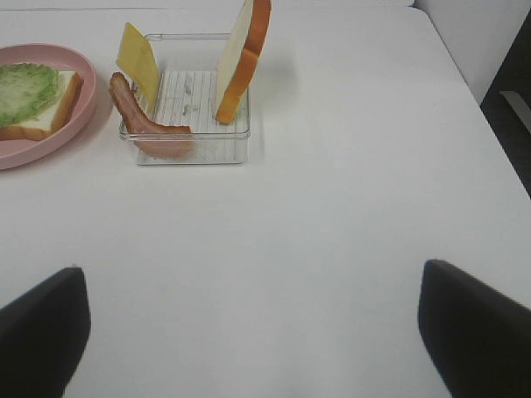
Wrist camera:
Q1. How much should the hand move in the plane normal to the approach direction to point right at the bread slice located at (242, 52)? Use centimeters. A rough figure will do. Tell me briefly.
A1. About 0 centimetres to the left and 4 centimetres up.

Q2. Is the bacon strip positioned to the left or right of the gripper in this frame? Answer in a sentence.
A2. For the bacon strip, it's left.

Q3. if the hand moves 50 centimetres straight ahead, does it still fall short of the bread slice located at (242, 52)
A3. no

